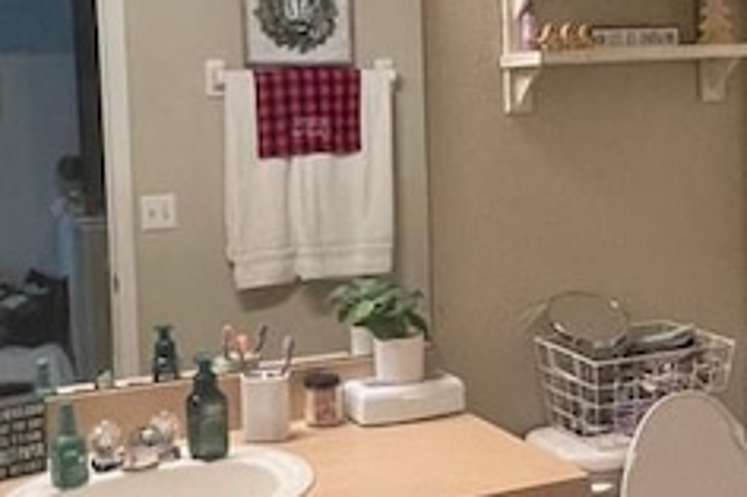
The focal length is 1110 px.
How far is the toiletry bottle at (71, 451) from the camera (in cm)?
177.9
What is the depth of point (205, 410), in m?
1.898
